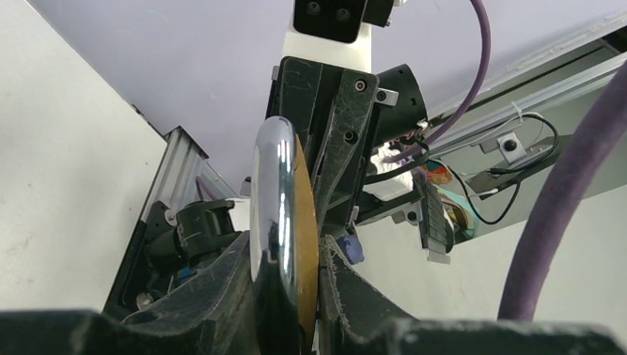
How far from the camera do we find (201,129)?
840 mm

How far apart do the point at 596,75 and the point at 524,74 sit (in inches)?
7.27

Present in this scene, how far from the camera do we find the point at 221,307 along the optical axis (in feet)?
0.257

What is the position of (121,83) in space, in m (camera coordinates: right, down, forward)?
(-0.356, -0.175, 0.751)

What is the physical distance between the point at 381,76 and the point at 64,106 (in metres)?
0.482

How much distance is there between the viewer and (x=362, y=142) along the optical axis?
0.252 metres

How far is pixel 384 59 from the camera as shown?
81.9cm

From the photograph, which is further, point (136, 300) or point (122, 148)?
point (122, 148)

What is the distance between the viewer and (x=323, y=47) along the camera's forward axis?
26.1cm

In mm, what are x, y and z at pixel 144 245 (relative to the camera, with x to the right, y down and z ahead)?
(-251, 101, 591)

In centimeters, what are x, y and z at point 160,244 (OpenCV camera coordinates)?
(-22.2, 9.7, 57.8)

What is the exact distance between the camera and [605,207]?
2459 mm

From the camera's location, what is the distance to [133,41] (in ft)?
2.320

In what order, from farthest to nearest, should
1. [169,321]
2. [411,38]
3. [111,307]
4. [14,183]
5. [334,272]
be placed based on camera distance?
1. [411,38]
2. [111,307]
3. [14,183]
4. [334,272]
5. [169,321]

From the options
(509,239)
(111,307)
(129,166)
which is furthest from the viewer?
(509,239)

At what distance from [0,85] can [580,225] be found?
283.4 centimetres

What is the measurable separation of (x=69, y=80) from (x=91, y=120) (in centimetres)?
6.7

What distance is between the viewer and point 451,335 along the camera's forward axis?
0.033m

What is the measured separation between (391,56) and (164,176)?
49.1 cm

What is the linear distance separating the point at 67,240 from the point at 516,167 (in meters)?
0.718

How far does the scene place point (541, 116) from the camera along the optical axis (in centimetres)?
77.4

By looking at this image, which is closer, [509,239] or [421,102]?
[421,102]

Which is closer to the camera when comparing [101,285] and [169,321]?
[169,321]
